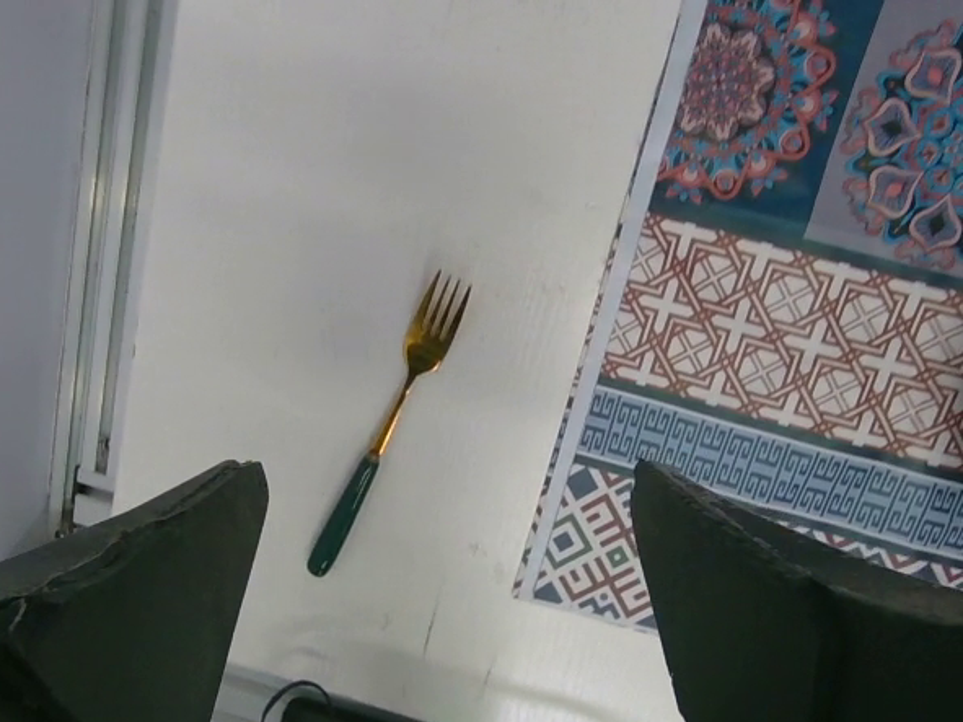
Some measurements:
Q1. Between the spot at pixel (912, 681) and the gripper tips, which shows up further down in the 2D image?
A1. the spot at pixel (912, 681)

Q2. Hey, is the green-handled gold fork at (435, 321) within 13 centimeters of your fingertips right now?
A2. no

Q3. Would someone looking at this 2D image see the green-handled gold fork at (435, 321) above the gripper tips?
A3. yes

